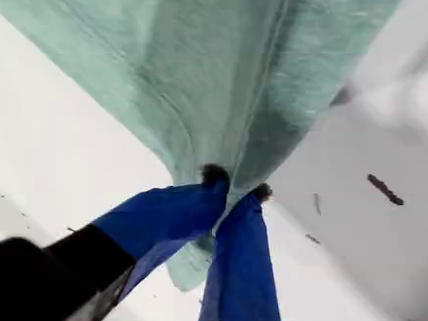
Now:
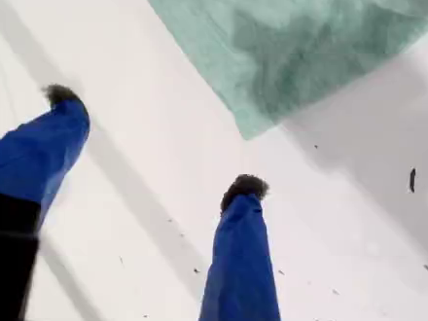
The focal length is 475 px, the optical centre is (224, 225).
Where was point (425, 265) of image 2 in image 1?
[307, 234]
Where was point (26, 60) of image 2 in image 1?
out of view
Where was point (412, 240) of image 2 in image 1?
[291, 206]
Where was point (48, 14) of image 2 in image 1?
out of view
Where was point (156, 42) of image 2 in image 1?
out of view
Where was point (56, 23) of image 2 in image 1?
out of view
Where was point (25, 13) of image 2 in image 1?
out of view
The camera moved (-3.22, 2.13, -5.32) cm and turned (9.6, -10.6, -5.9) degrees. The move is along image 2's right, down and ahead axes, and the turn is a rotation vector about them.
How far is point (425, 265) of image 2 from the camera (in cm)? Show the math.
In image 1: (307, 234)
Lens distortion: small
Corrected for the turn = (307, 234) rotated by (-9.6, 10.6, 5.9) degrees = (399, 331)
Disparity in y = 331 - 265 = 66 px
Pixels from centre = 331 - 225 = 106 px
Depth = (focal length * move down - pixels from centre * move ahead) / disparity = (475 * 2.13 - 106 * (-5.32)) / 66 = (1011.75 - (-563.92)) / 66 = 1575.67 / 66 = 23.9 cm
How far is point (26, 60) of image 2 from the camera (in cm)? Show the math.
In image 1: out of view, so can't triangulate
Estimated depth ~ 36.9 cm
